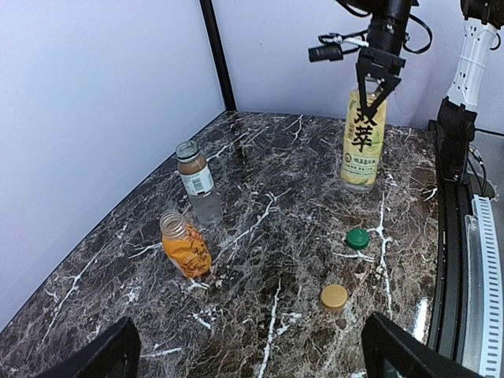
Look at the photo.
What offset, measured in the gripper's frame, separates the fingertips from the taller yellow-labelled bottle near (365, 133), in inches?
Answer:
7.8 to the right, 0.1 up, 14.3 forward
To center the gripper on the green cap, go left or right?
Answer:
right
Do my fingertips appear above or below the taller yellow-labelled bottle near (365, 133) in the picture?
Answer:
below
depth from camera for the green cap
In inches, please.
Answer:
16.5
